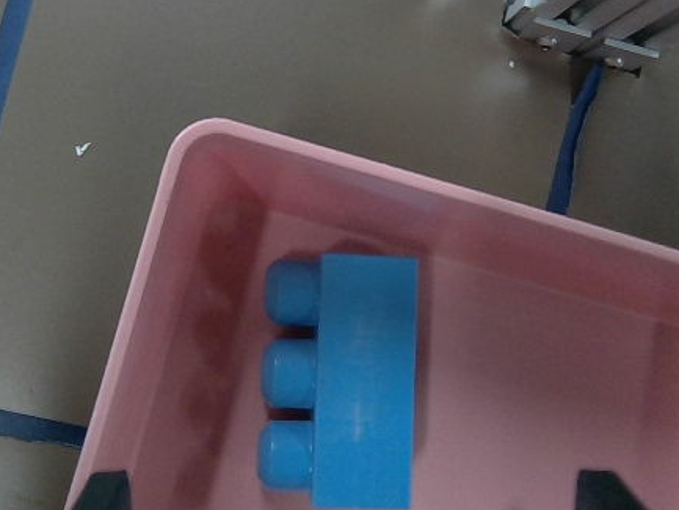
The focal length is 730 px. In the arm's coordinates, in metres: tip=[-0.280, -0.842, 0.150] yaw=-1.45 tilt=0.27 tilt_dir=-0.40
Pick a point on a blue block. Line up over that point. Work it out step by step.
Blue block: pixel (352, 374)
Going straight down, the gripper lands at: (297, 407)
Error right in the image ≈ 0.020 m
Error up in the image ≈ 0.013 m
Image right, in the arm's axes = (cos(yaw), sin(yaw)) = (cos(-1.45), sin(-1.45)) = (0.121, -0.993)
Image up, in the arm's axes = (-sin(yaw), cos(yaw)) = (0.993, 0.121)
Move = error right × image right + error up × image up = 0.020 × (0.121, -0.993) + 0.013 × (0.993, 0.121) = (0.015, -0.018) m
Goal = tip + move = (-0.280, -0.842) + (0.015, -0.018) = (-0.265, -0.860) m
Length of the move = √(0.015² + (-0.018)²) = 0.023 m
Already lined up (within 0.02 m)? 0.023 ≥ 0.02, so no
